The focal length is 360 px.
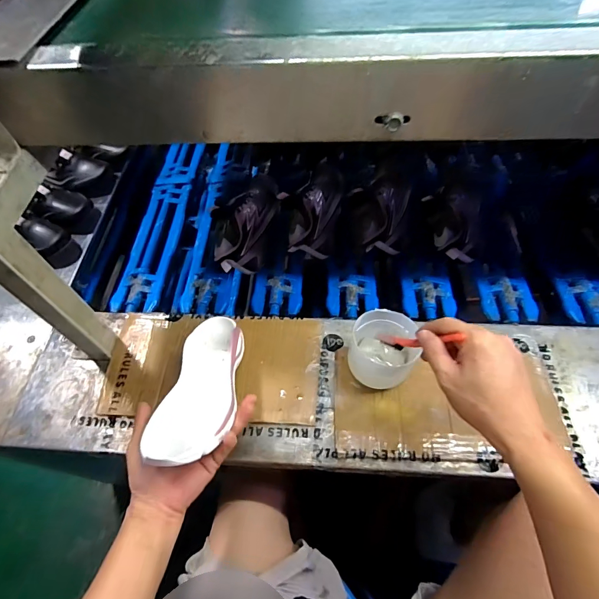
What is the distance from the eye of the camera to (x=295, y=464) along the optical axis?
0.491m

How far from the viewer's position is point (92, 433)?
51.8 centimetres

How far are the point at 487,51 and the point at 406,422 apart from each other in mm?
428

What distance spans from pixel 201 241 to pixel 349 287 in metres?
0.334

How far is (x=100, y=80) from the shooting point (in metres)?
0.354

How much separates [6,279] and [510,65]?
554 mm

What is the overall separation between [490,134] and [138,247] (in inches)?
26.72

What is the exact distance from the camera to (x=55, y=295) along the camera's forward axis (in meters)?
0.457

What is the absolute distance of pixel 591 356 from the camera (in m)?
0.560

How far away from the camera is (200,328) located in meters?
0.555

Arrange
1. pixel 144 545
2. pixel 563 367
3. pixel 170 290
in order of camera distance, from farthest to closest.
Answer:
1. pixel 170 290
2. pixel 563 367
3. pixel 144 545

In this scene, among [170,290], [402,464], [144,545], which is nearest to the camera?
[144,545]

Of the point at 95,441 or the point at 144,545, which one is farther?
the point at 95,441

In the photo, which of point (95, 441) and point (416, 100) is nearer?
point (416, 100)

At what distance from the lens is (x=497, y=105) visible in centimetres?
35.5

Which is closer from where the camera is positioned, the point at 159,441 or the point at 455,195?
the point at 159,441

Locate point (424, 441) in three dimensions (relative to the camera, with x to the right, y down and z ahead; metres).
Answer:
(0.173, 0.197, 0.497)

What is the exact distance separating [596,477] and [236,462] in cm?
47.5

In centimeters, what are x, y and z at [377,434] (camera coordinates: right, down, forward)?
(10.9, 18.9, 49.9)

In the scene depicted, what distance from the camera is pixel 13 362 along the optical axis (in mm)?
587

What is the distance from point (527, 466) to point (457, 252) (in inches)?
17.97

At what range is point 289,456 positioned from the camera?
1.630 feet

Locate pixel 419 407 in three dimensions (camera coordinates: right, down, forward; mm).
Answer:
(174, 158, 525)
